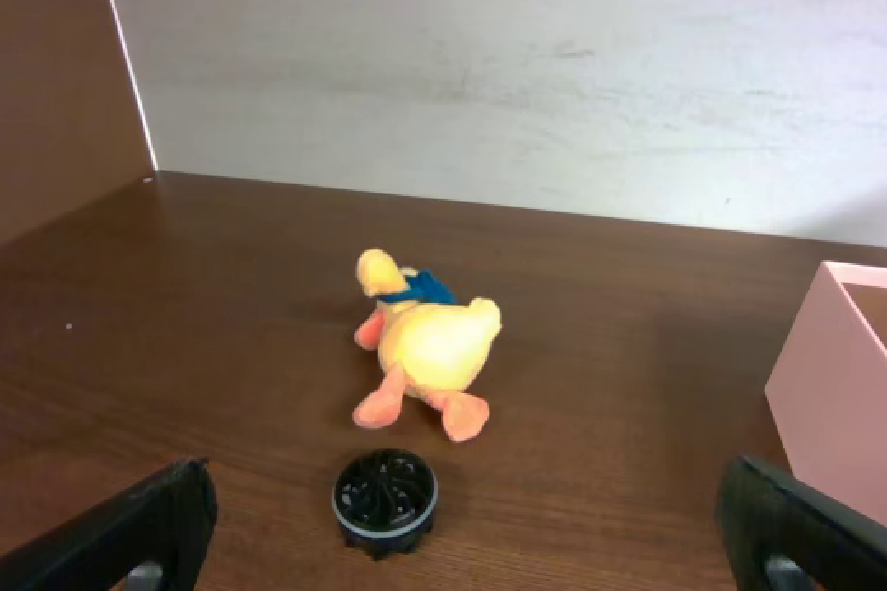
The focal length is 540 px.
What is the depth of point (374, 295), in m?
0.34
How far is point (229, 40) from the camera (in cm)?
58.7
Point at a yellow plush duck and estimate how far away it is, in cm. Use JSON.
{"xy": [428, 335], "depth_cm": 32.3}
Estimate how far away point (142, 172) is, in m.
0.67
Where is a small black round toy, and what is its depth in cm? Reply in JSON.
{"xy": [385, 494], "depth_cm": 25.9}
